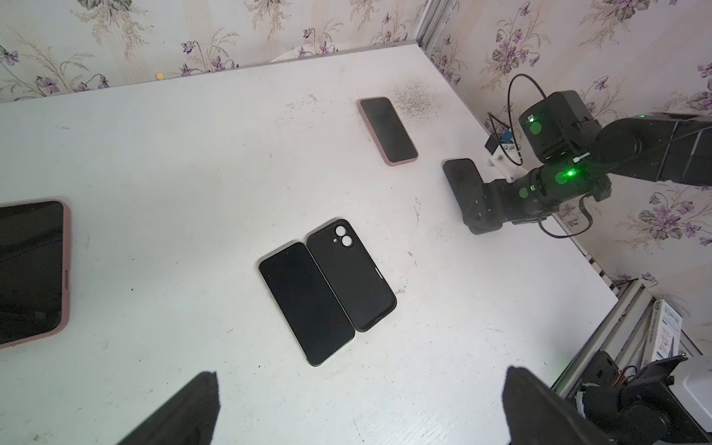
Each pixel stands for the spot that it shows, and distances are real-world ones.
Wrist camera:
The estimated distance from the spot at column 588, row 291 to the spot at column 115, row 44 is ninety centimetres.
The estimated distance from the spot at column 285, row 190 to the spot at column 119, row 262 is twenty-two centimetres.
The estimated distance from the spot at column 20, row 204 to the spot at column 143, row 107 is nineteen centimetres.
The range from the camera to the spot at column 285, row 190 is forty-seven centimetres.
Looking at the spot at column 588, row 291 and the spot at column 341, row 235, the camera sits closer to the spot at column 341, row 235.
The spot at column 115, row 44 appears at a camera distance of forty-five centimetres.
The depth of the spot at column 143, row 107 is forty-six centimetres.
